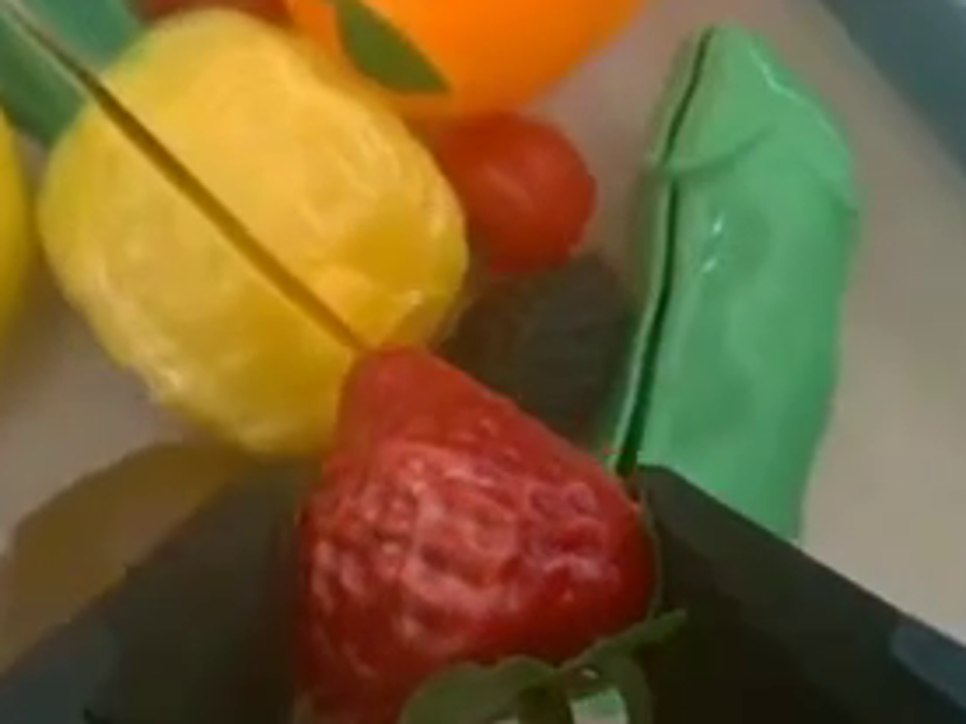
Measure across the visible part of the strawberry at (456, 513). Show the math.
Actual size: about 2.6 cm
Endpoints: (306, 586), (584, 453)
Size in pixels = sqrt((584 - 306)^2 + (586 - 453)^2) = 308 px
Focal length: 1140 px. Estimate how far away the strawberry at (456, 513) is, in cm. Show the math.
Depth = focal length * actual size / size in pixels = 1140 * 2.6 / 308 = 9.6 cm
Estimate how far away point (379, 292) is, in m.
0.135
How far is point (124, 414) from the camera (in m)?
0.172
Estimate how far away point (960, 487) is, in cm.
18.4
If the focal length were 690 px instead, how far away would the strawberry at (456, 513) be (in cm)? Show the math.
Depth = focal length * actual size / size in pixels = 690 * 2.6 / 308 = 5.8 cm
